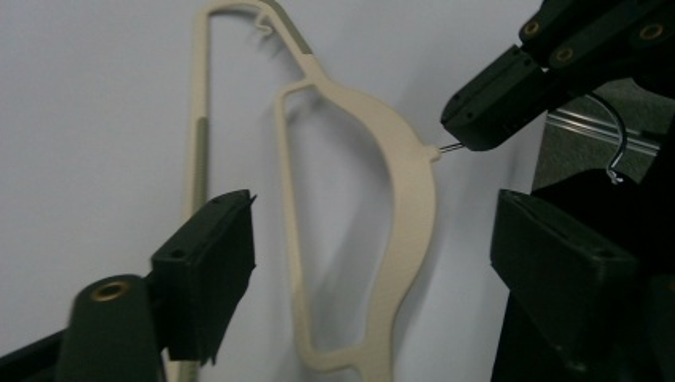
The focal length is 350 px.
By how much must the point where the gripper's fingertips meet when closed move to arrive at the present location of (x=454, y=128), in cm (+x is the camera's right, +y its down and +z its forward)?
(3.9, -3.4, 3.0)

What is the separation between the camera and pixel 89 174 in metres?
0.192

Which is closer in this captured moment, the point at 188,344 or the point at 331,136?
the point at 188,344

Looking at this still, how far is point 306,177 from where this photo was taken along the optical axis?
0.190 metres

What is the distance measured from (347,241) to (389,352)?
0.053 m

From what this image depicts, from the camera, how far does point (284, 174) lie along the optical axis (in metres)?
0.191

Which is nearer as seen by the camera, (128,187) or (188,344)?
(188,344)

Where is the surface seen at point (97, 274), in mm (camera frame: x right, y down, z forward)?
(-112, 39, 160)

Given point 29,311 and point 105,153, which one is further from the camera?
point 105,153

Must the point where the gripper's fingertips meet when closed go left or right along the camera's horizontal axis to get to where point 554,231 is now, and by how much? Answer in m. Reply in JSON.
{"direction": "right", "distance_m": 0.039}

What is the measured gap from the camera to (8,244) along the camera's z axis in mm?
168

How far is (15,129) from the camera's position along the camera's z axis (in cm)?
21.0

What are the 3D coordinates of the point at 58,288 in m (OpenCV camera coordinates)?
(-0.127, 0.044, 0.156)

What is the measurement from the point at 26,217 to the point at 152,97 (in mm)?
98

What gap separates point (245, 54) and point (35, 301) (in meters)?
0.191

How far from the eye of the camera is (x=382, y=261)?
6.30 inches

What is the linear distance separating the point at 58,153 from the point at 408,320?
0.215m

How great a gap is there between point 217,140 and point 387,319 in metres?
0.138

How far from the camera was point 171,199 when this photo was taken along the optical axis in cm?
18.2

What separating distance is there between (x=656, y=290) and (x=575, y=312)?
1.4cm

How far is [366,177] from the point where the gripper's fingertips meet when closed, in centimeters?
7.9

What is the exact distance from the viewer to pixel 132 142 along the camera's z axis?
20.5 centimetres

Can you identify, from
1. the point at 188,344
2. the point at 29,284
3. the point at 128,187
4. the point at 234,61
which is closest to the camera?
the point at 188,344

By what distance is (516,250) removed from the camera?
9.0 centimetres

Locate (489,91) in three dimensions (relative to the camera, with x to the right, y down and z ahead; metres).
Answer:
(0.059, -0.039, 0.135)

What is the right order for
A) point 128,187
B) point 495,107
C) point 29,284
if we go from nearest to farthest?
1. point 495,107
2. point 29,284
3. point 128,187

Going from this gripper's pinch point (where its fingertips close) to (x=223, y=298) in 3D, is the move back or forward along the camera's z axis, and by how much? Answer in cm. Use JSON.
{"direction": "back", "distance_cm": 3.7}
